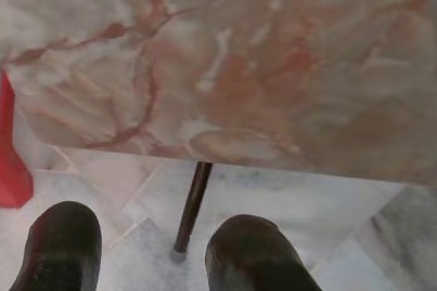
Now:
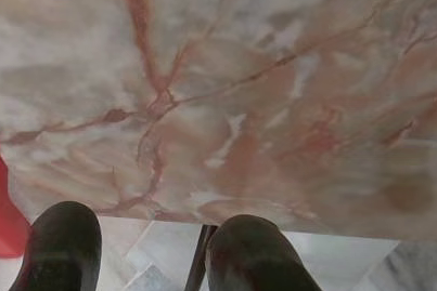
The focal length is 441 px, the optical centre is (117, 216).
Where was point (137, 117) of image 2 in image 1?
[134, 32]
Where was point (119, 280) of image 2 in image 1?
[115, 231]
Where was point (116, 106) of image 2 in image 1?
[116, 19]
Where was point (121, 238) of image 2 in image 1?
[118, 191]
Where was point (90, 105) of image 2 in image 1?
[92, 19]
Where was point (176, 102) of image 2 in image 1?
[169, 15]
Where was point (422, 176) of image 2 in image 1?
[394, 102]
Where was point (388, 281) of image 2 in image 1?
[372, 240]
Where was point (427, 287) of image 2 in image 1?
[409, 246]
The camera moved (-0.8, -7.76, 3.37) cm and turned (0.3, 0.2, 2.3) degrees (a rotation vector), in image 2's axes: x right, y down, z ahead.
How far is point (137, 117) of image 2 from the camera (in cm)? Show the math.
Same point in image 1: (134, 32)
Lens distortion: small
Without the rotation = (134, 32) rotated by (-0.3, -0.2, -2.3) degrees = (125, 34)
Parallax in y = 34 − 117 = -83 px
Pixels from centre = 34 − 216 = -182 px
Depth = (focal length × move down − pixels from centre × move ahead) ÷ parallax = (441 × (-7.76) − (-182) × 3.37) ÷ (-83) = (-3422.16 − (-613.34)) ÷ (-83) = -2808.82 ÷ (-83) = 33.8 cm
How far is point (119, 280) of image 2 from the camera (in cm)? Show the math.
Same point in image 1: (115, 231)
Lens distortion: small
Without the rotation = (115, 231) rotated by (-0.3, -0.2, -2.3) degrees = (114, 233)
Parallax in y = 233 − 280 = -47 px
Pixels from centre = 233 − 216 = 17 px
Depth = (focal length × move down − pixels from centre × move ahead) ÷ parallax = (441 × (-7.76) − 17 × 3.37) ÷ (-47) = (-3422.16 − 57.29) ÷ (-47) = -3479.45 ÷ (-47) = 74.0 cm
